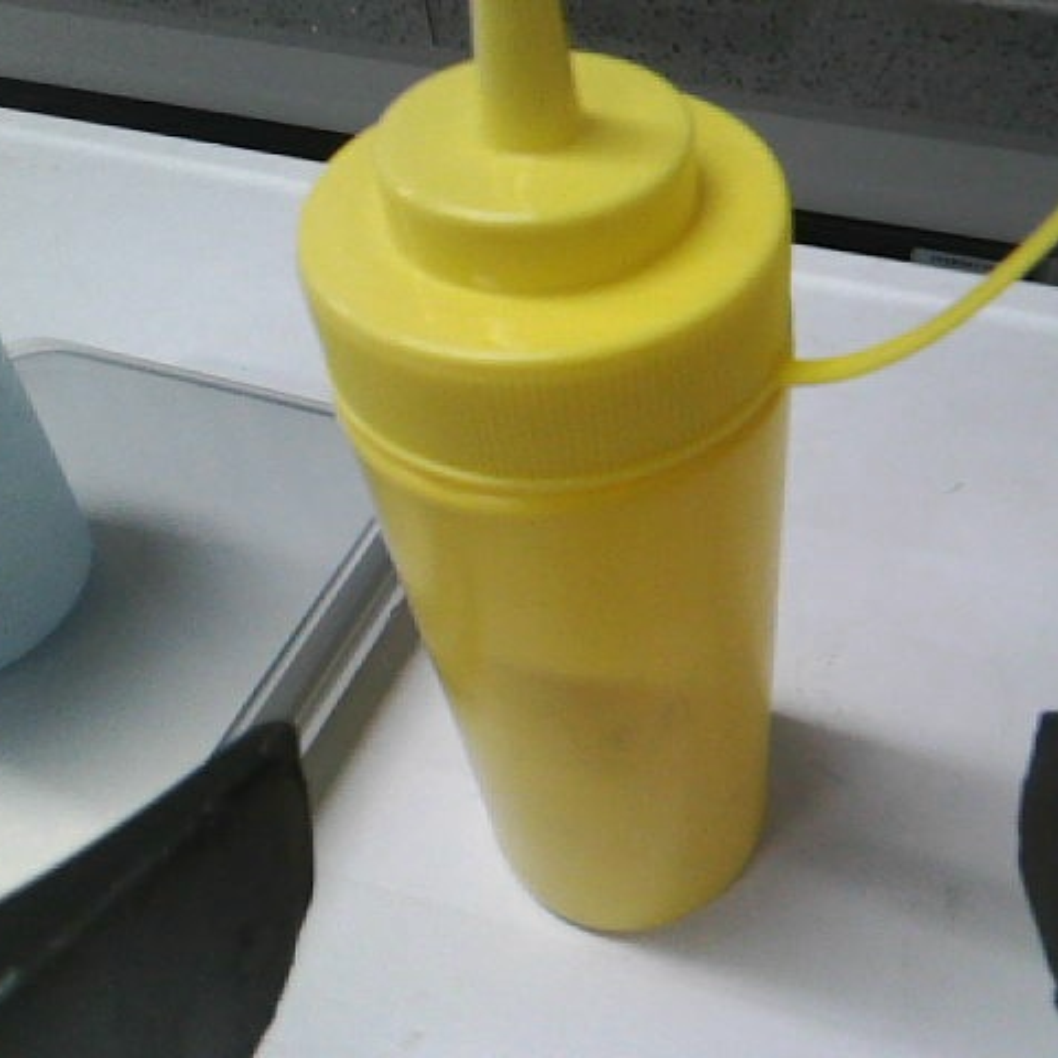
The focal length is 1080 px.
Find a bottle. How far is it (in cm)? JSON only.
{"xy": [547, 252], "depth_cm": 11.6}
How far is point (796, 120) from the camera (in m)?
0.358
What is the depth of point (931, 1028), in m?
0.219
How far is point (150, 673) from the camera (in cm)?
23.8
